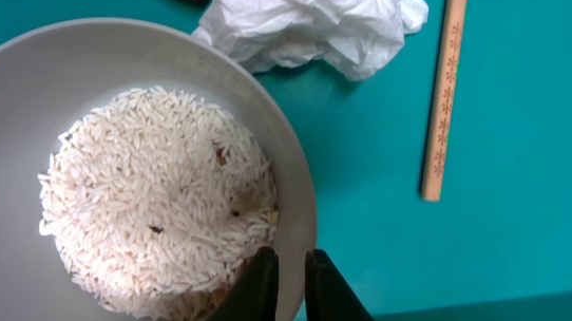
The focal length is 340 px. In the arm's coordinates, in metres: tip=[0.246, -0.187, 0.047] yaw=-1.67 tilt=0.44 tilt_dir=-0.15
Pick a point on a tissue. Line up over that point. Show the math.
Tissue: pixel (305, 6)
Going straight down, the gripper lands at: (289, 240)
Error right in the picture ≈ 0.003 m
Error up in the picture ≈ 0.071 m
Picture right, in the arm's axes = (cos(yaw), sin(yaw)) = (cos(-1.67), sin(-1.67)) = (-0.099, -0.995)
Picture up, in the arm's axes = (-sin(yaw), cos(yaw)) = (0.995, -0.099)
Move = error right × picture right + error up × picture up = 0.003 × (-0.099, -0.995) + 0.071 × (0.995, -0.099) = (0.070, -0.010) m
Goal = tip + move = (0.246, -0.187) + (0.070, -0.010) = (0.316, -0.197) m
Distance to move = √(0.070² + (-0.010)²) = 0.071 m
Lined up before moving (within 0.02 m)? 0.071 ≥ 0.02, so no
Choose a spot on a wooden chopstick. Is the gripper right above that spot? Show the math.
Wooden chopstick: pixel (434, 152)
Going straight down, the gripper lands at: (289, 240)
Error right in the picture ≈ 0.059 m
Error up in the picture ≈ 0.030 m
Picture right, in the arm's axes = (cos(yaw), sin(yaw)) = (cos(-1.67), sin(-1.67)) = (-0.099, -0.995)
Picture up, in the arm's axes = (-sin(yaw), cos(yaw)) = (0.995, -0.099)
Move = error right × picture right + error up × picture up = 0.059 × (-0.099, -0.995) + 0.030 × (0.995, -0.099) = (0.024, -0.062) m
Goal = tip + move = (0.246, -0.187) + (0.024, -0.062) = (0.270, -0.249) m
Distance to move = √(0.024² + (-0.062)²) = 0.066 m
Lined up (within 0.02 m)? 0.066 ≥ 0.02, so no
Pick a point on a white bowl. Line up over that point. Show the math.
White bowl: pixel (56, 72)
Going straight down, the gripper lands at: (289, 240)
Error right in the picture ≈ -0.075 m
Error up in the picture ≈ 0.055 m
Picture right, in the arm's axes = (cos(yaw), sin(yaw)) = (cos(-1.67), sin(-1.67)) = (-0.099, -0.995)
Picture up, in the arm's axes = (-sin(yaw), cos(yaw)) = (0.995, -0.099)
Move = error right × picture right + error up × picture up = -0.075 × (-0.099, -0.995) + 0.055 × (0.995, -0.099) = (0.062, 0.069) m
Goal = tip + move = (0.246, -0.187) + (0.062, 0.069) = (0.308, -0.118) m
Distance to move = √(0.062² + 0.069²) = 0.093 m
Lined up before moving (within 0.02 m)? 0.093 ≥ 0.02, so no
